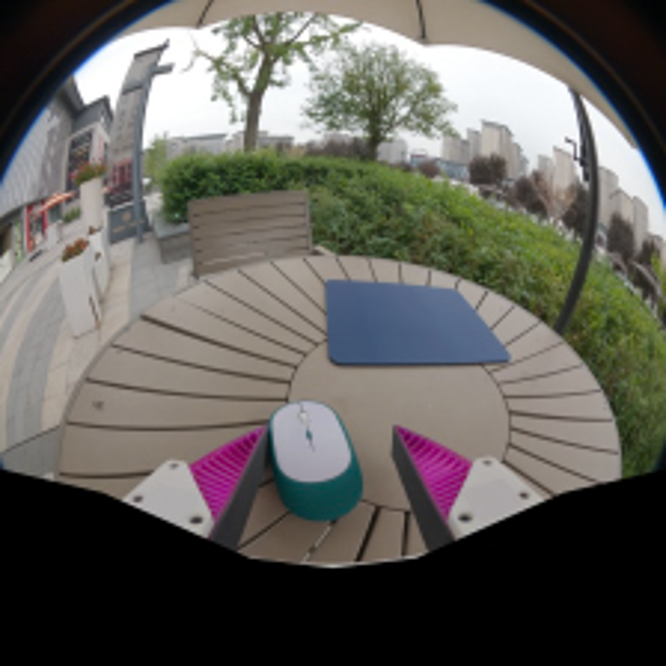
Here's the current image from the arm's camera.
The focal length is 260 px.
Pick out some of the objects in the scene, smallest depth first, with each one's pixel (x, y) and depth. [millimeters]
- dark blue mouse pad: [370, 325]; 337 mm
- brown slatted chair: [257, 227]; 861 mm

